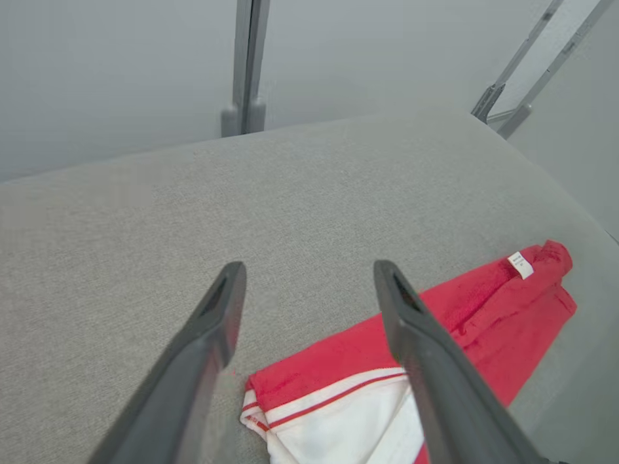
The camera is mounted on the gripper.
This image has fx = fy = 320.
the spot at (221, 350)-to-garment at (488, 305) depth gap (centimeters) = 26
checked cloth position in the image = not found
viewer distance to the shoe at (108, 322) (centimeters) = no shoe in view
